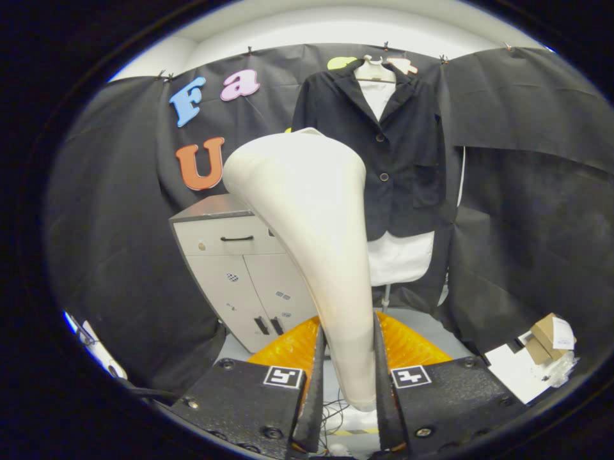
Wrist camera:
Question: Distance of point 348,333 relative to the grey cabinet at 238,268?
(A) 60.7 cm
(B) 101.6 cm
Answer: A

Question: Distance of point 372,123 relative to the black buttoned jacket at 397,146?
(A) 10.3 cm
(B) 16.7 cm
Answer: A

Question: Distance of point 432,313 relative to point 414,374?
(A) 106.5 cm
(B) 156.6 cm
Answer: B

